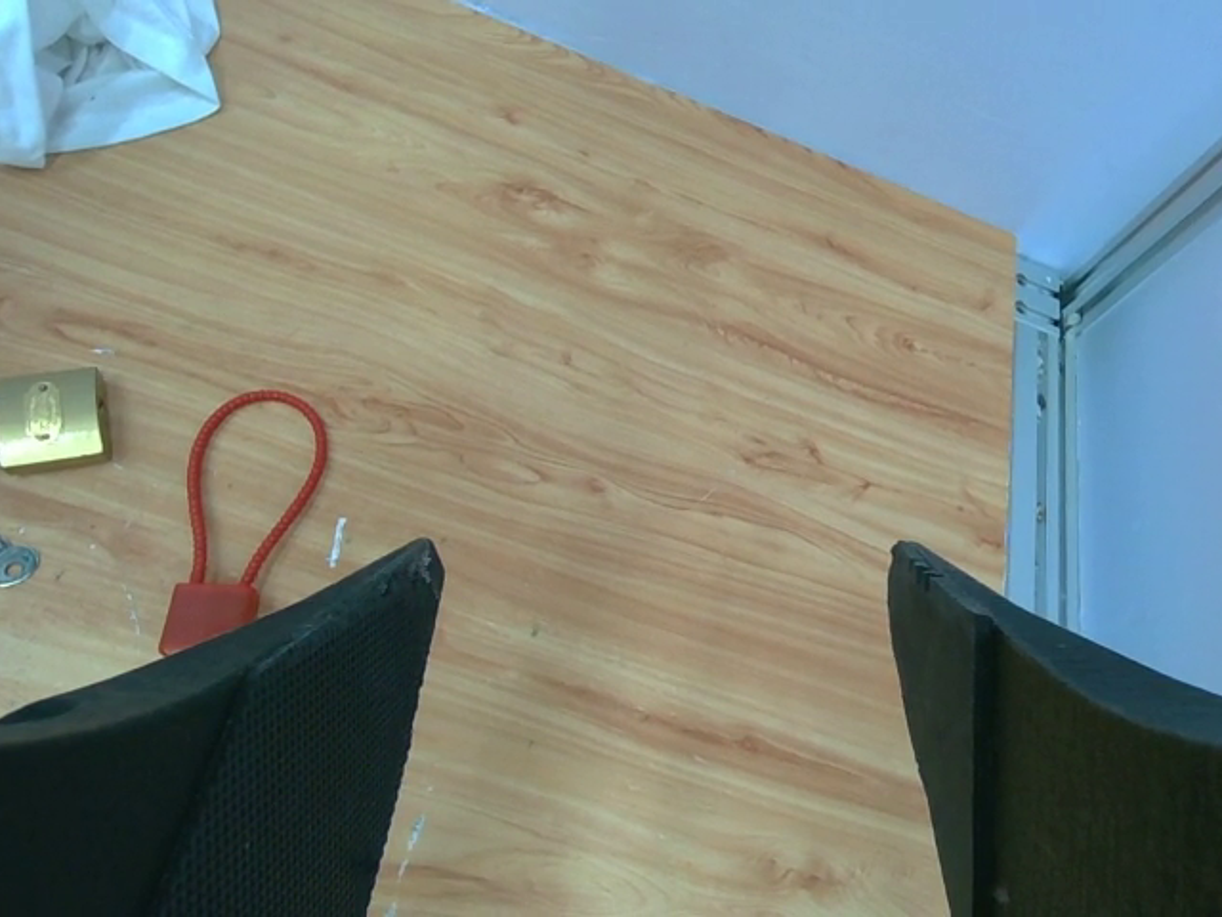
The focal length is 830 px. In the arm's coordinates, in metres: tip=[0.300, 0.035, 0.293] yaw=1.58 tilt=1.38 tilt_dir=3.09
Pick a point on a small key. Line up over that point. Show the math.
Small key: at (12, 558)
Going straight down, the gripper lands at: (506, 773)
Gap right in the image ≈ -0.227 m
Gap up in the image ≈ 0.079 m
Image right, in the arm's axes = (cos(yaw), sin(yaw)) = (cos(1.58), sin(1.58)) = (-0.009, 1.000)
Image up, in the arm's axes = (-sin(yaw), cos(yaw)) = (-1.000, -0.009)
Move = gap right × image right + gap up × image up = -0.227 × (-0.009, 1.000) + 0.079 × (-1.000, -0.009) = (-0.077, -0.228) m
Goal = tip + move = (0.300, 0.035) + (-0.077, -0.228) = (0.223, -0.193) m
Length of the move = √((-0.077)² + (-0.228)²) = 0.241 m
Already lined up (within 0.02 m)? 0.241 ≥ 0.02, so no
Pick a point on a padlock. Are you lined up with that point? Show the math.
Padlock: at (50, 419)
Going straight down, the gripper lands at: (506, 773)
Gap right in the image ≈ -0.228 m
Gap up in the image ≈ 0.141 m
Image right, in the arm's axes = (cos(yaw), sin(yaw)) = (cos(1.58), sin(1.58)) = (-0.009, 1.000)
Image up, in the arm's axes = (-sin(yaw), cos(yaw)) = (-1.000, -0.009)
Move = gap right × image right + gap up × image up = -0.228 × (-0.009, 1.000) + 0.141 × (-1.000, -0.009) = (-0.139, -0.229) m
Goal = tip + move = (0.300, 0.035) + (-0.139, -0.229) = (0.161, -0.194) m
Length of the move = √((-0.139)² + (-0.229)²) = 0.268 m
Lined up (within 0.02 m)? 0.268 ≥ 0.02, so no
